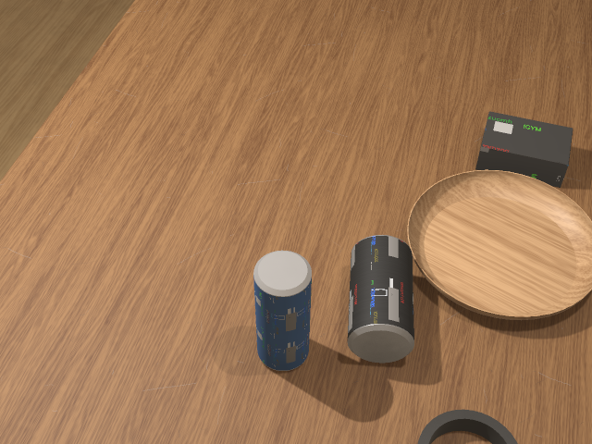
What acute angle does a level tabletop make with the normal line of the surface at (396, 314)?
68°
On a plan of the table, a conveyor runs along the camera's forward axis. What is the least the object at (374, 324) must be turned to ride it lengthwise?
4°
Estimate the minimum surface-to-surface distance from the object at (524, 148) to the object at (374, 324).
0.195 m
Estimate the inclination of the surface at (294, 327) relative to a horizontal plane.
90°
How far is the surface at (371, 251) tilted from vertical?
66°
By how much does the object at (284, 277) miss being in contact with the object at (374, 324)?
0.038 m
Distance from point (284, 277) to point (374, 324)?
0.111 m
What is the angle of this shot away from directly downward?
42°
